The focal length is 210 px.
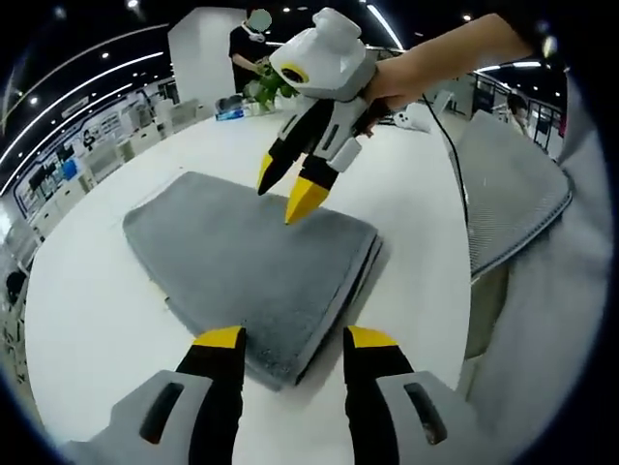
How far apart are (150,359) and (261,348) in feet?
0.394

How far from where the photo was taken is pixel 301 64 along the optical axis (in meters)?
0.119

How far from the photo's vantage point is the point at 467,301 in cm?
15.0

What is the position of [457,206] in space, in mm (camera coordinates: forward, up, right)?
(258, 47, 250)

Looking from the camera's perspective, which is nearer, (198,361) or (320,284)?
(198,361)

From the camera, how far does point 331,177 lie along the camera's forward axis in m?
0.178

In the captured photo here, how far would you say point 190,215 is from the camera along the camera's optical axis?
0.259 metres

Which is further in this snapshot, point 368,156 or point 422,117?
point 422,117

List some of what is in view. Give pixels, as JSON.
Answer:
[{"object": "chair", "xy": [507, 189]}, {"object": "white table", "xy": [86, 320]}]

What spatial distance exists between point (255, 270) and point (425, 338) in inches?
6.54

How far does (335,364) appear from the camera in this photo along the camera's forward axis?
5.16 inches

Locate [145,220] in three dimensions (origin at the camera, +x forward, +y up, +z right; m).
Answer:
(0.257, 0.025, -0.251)

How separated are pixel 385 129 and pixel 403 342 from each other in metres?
0.612

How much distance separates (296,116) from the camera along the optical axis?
7.82 inches

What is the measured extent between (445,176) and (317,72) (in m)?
0.343

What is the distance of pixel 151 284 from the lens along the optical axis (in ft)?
0.623

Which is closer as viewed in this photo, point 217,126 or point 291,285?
point 291,285

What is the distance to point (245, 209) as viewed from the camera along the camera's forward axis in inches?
10.17
